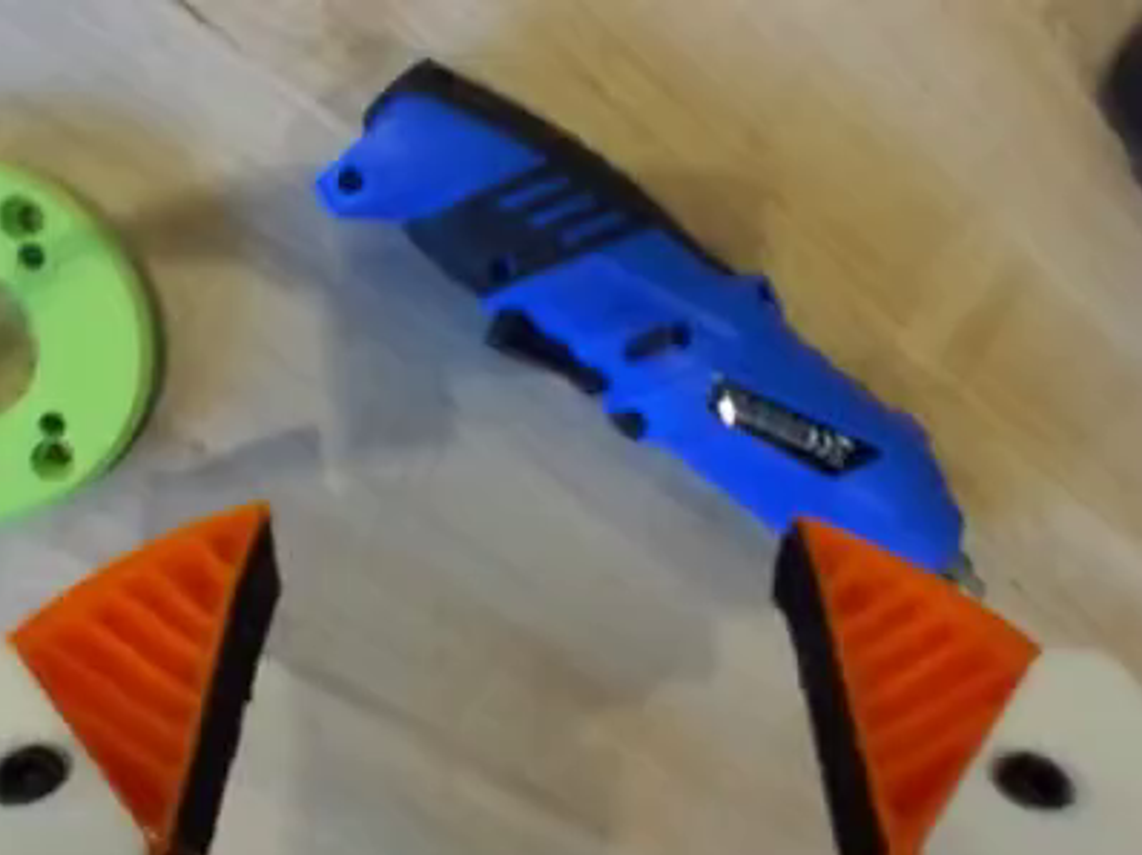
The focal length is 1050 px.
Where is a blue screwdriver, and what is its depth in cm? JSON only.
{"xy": [644, 331], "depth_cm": 26.3}
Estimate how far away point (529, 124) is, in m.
0.25
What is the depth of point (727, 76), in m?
0.29
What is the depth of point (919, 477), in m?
0.29
